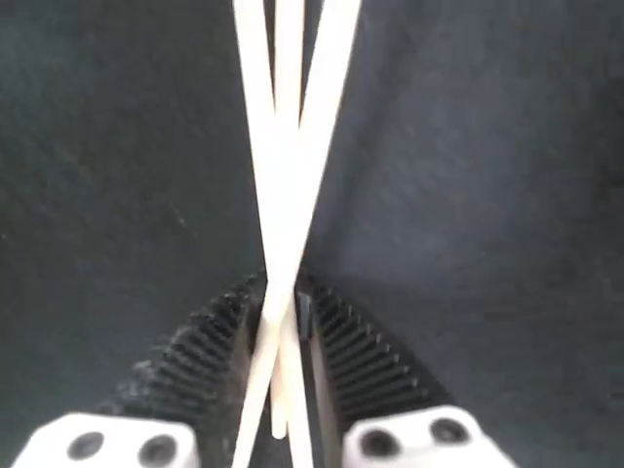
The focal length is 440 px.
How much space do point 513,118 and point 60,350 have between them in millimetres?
138

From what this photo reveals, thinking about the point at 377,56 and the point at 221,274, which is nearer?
the point at 377,56

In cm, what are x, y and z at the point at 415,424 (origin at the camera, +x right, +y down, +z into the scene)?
(1.9, 3.4, 7.8)

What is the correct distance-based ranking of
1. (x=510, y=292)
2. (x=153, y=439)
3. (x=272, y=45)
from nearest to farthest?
1. (x=153, y=439)
2. (x=272, y=45)
3. (x=510, y=292)

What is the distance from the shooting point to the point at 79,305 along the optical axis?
0.409ft

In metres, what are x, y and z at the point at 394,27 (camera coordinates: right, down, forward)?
(0.019, -0.043, 0.095)

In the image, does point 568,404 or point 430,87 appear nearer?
point 430,87

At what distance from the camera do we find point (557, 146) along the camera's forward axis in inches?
4.12

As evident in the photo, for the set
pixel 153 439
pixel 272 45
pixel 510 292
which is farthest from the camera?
pixel 510 292

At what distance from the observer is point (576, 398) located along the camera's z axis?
13.2 centimetres

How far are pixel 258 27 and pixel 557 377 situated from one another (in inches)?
4.91

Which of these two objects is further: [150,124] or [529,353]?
[529,353]

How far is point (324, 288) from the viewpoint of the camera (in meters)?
0.117

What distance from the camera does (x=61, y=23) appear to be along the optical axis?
97 millimetres

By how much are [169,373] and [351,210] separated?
5.6cm

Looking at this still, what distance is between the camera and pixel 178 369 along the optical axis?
0.305 ft

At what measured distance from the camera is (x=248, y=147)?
0.106 meters

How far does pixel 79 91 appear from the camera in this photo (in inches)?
4.03

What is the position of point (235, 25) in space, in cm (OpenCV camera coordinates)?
(-1.5, -4.4, 9.6)

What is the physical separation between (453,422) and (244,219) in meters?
0.066

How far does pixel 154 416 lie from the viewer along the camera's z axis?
0.081m

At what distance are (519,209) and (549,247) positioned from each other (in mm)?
14
